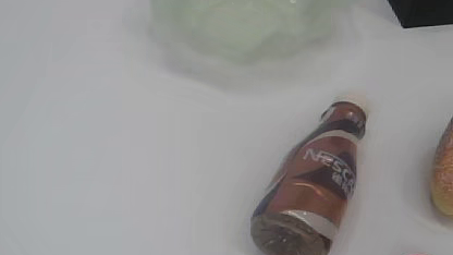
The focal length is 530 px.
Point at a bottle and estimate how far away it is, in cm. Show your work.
Pixel: (296, 220)
Edge pixels: (282, 165), (349, 198)
Size in pixels = sqrt((349 - 282)**2 + (198 - 165)**2) = 75 px
Actual size ~ 5.2 cm
Distance from the camera = focal length * actual size / size in pixels = 530 * 5.2 / 75 = 36.7 cm
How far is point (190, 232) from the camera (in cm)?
41.5
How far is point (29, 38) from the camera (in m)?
0.572
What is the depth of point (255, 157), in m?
0.462
